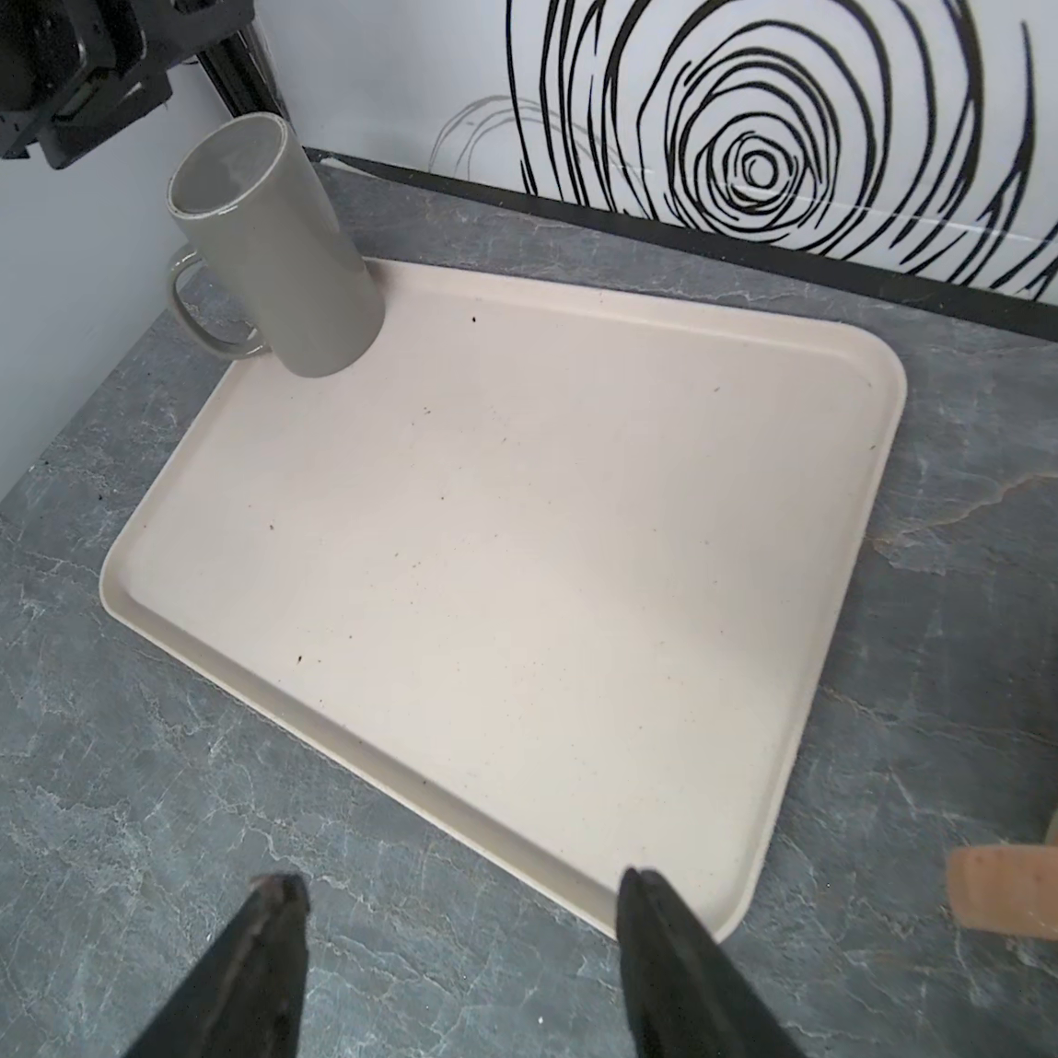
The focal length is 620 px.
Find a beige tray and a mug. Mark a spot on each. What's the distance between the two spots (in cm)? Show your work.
Beige tray: at (502, 554), depth ≈ 31.0 cm
Mug: at (250, 204), depth ≈ 30.8 cm
Offset in the image plane ≈ 20.6 cm
Depth offset = 31.0 − 30.8 = 0.2 cm
Total distance = √(offset in the image plane² + depth offset²) = √(20.6² + 0.2²) = 20.6 cm
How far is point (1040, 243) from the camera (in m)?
0.287
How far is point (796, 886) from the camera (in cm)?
22.1
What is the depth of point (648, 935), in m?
0.080
